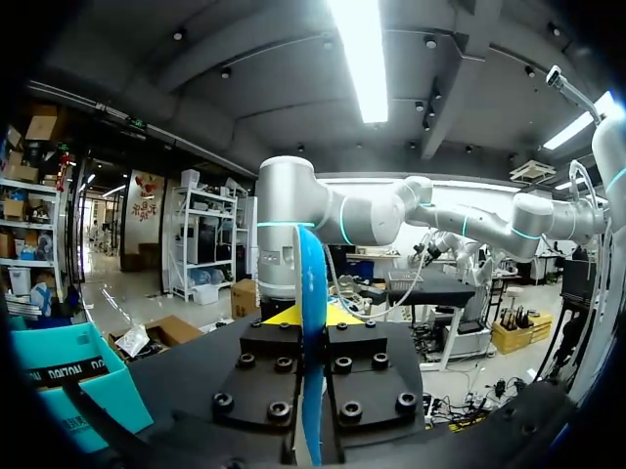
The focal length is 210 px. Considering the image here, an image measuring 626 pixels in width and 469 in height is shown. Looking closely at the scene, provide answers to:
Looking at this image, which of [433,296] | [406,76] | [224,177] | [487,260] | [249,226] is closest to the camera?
[433,296]

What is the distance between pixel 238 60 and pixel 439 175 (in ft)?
15.353

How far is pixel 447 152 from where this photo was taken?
4028 mm

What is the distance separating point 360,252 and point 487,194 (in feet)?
12.397

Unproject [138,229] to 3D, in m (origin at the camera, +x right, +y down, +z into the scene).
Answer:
(-2.735, 0.001, 2.339)

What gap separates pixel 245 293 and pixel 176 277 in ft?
6.268

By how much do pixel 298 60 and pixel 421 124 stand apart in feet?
8.633

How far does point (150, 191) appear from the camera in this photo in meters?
2.483

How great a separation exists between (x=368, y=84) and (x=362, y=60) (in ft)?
1.069

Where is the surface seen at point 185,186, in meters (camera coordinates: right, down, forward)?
(-2.047, -0.680, 2.761)

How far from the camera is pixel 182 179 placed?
2816 mm

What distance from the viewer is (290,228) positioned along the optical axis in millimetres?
306

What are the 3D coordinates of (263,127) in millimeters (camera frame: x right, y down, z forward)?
(-1109, -2198, 3994)

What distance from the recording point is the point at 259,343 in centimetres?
7.3

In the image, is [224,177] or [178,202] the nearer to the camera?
[178,202]

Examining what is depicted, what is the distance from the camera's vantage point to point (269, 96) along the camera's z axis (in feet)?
9.567

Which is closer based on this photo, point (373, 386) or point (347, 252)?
point (373, 386)

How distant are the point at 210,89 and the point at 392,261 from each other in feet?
16.627

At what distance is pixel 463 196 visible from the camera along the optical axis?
164.10 inches

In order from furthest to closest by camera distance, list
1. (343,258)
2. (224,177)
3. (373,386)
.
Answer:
(224,177) > (343,258) > (373,386)

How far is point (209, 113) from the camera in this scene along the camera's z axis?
2.971m

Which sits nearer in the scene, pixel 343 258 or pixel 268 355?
pixel 268 355

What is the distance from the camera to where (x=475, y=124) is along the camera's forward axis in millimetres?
2748
